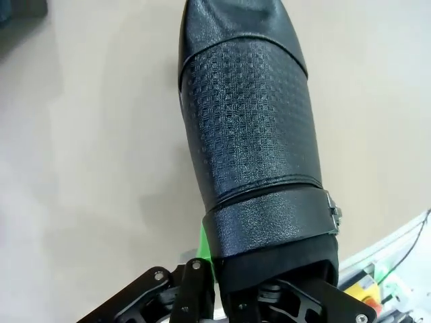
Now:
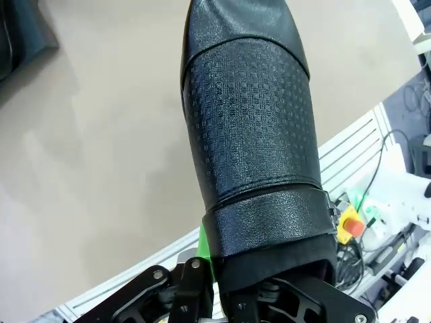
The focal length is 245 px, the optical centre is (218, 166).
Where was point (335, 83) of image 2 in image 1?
[425, 162]
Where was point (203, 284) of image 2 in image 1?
on the gripper
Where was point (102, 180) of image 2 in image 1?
[83, 237]
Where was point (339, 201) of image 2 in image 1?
[365, 274]
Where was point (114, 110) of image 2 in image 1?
[111, 141]
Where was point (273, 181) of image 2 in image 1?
moved
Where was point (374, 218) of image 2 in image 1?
[391, 295]
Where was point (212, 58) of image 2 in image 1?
moved
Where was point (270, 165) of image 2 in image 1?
moved
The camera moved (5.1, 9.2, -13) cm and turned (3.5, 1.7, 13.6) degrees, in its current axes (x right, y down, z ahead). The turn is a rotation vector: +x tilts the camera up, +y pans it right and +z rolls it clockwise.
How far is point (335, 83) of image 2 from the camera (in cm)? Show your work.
In image 1: (425, 162)
Lens distortion: too large to triangulate
Depth by eye ~ 37.5 cm
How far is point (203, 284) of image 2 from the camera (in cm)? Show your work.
In image 1: it moves with the camera, so can't triangulate
Depth by eye ~ 9.2 cm
